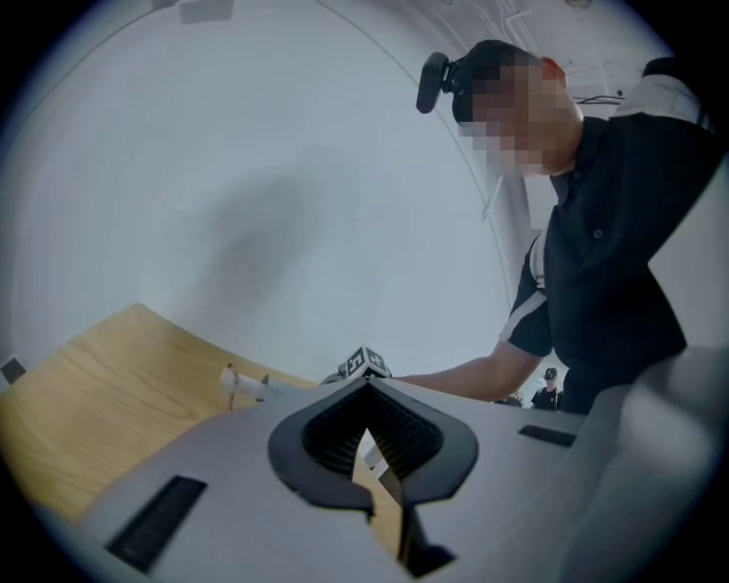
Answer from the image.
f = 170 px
Question: depth check: the spot at pixel [395, 202] beyond the spot at pixel [269, 200]?
Answer: yes

Question: From the camera, how far is the spot at pixel [366, 178] (inches)? Reply in plain English.
Answer: I'd estimate 21.0in.

Question: How far away from the viewer does the spot at pixel [459, 271] sit (inches)? Reply in plain English.
Answer: About 38.4in from the camera.

Question: Work out which of the spot at pixel [378, 134] and the spot at pixel [414, 278] is closer to the camera. Reply in plain English.
Answer: Looks like the spot at pixel [378, 134].

